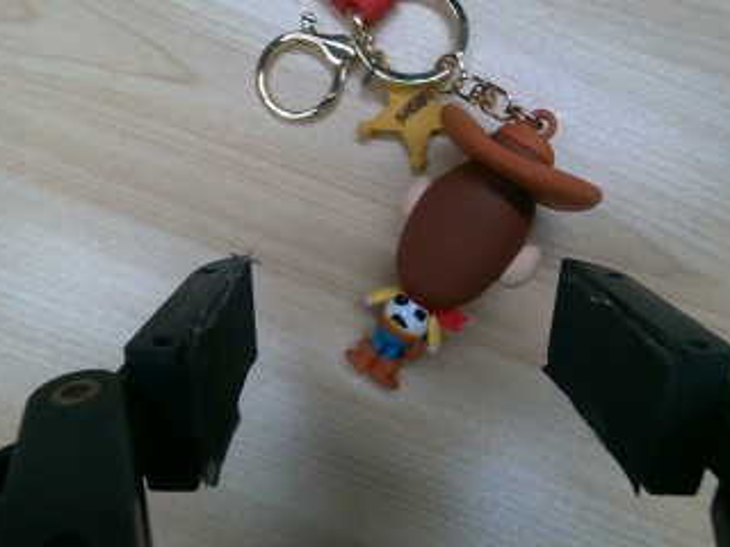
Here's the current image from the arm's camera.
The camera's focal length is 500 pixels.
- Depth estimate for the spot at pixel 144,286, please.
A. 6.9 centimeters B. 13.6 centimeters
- B.
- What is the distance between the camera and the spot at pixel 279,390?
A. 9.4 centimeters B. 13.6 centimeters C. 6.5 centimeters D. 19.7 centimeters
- B.
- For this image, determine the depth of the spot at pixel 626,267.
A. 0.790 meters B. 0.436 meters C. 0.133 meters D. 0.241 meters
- C.
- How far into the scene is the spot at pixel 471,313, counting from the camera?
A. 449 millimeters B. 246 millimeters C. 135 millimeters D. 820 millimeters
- C.
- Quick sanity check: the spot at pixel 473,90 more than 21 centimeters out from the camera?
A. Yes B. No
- B.
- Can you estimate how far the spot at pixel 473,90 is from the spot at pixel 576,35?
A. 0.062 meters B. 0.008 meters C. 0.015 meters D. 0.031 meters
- D.
